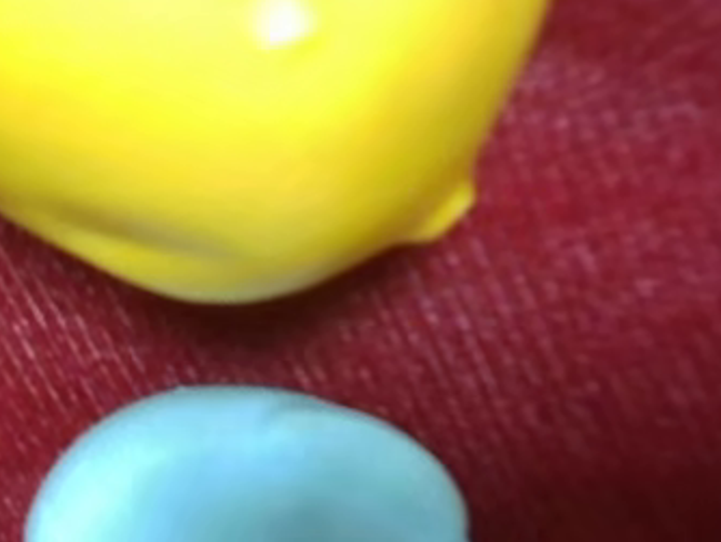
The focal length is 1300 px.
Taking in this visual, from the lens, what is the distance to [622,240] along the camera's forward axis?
0.464ft

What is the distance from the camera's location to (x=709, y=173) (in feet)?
0.459

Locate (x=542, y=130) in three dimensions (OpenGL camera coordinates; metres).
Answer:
(0.019, 0.015, -0.137)

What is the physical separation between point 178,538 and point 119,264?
40 mm

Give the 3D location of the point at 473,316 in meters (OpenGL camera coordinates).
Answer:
(0.012, -0.005, -0.143)

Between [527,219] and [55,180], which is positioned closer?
[55,180]

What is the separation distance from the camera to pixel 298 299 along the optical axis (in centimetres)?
14.1

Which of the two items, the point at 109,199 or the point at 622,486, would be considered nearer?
the point at 109,199

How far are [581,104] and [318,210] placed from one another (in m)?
0.055

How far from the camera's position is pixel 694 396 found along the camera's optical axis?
0.485 ft

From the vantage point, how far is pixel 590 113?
137 millimetres

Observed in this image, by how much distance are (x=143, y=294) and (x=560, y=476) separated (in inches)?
2.03

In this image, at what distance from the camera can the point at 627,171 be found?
139 millimetres

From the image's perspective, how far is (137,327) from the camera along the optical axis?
0.141m

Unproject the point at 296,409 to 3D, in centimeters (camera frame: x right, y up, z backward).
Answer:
(-0.6, -1.4, -13.0)

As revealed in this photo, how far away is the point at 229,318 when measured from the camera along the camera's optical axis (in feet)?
0.463

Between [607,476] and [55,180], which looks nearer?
[55,180]

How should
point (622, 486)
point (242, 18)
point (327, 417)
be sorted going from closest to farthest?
1. point (242, 18)
2. point (327, 417)
3. point (622, 486)

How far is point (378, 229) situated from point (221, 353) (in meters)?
0.050

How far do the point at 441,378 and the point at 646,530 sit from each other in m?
0.031

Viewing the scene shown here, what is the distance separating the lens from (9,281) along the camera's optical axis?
138 mm

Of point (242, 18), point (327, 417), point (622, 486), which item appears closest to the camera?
point (242, 18)
